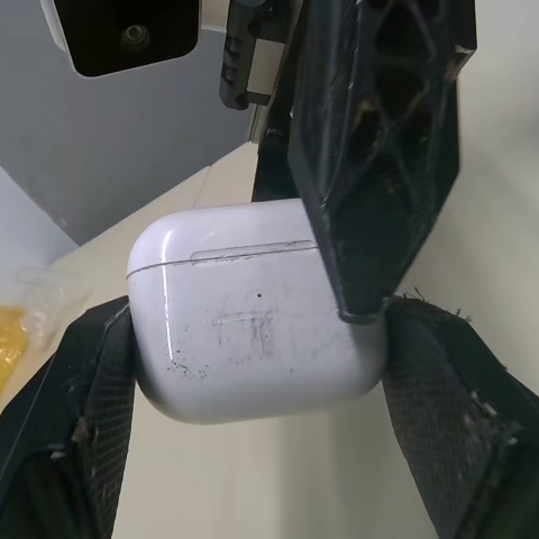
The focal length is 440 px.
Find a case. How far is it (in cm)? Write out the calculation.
Position in the image: (255, 316)
Endpoints: (243, 204), (268, 415)
Span in pixels = √((268 − 243)² + (415 − 204)²) = 212 px
Actual span ≈ 4.3 cm
Depth = focal length × actual span ÷ span in pixels = 440 × 4.3 ÷ 212 = 8.9 cm
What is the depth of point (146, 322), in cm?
8.4
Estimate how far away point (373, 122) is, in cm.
6.2
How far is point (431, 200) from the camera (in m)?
0.065
